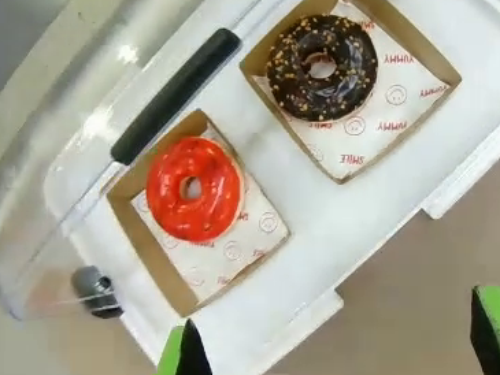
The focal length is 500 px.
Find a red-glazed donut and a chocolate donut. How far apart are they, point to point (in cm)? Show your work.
Red-glazed donut: pixel (204, 216), depth ≈ 41.8 cm
Chocolate donut: pixel (336, 39), depth ≈ 40.3 cm
Offset in the image plane ≈ 18.6 cm
Depth offset = 41.8 - 40.3 = 1.5 cm
Distance = √(offset in the image plane² + depth offset²) = √(18.6² + 1.5²) = 18.7 cm
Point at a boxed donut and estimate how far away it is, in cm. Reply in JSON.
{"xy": [193, 274], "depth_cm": 44.3}
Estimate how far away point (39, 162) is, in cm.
30.4
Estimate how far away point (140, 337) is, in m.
0.444
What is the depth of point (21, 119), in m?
1.639
